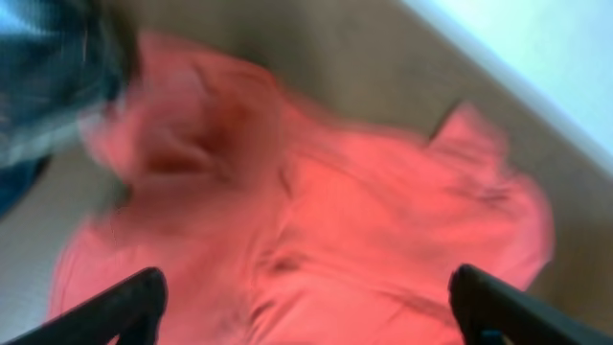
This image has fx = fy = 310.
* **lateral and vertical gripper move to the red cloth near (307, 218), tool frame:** 0.1 centimetres left / 12.2 centimetres down
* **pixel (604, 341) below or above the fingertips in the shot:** below
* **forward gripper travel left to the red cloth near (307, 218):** 21.2 centimetres
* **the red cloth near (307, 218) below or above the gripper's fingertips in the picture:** above
